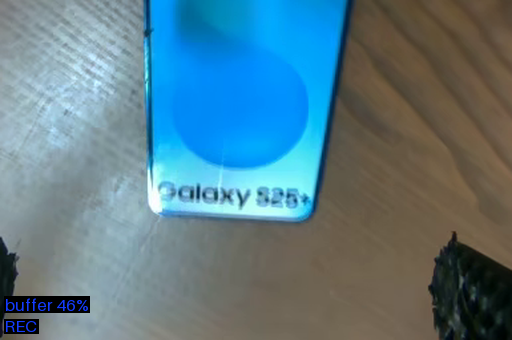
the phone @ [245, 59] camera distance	166 millimeters.
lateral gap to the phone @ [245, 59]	8 millimeters to the right.
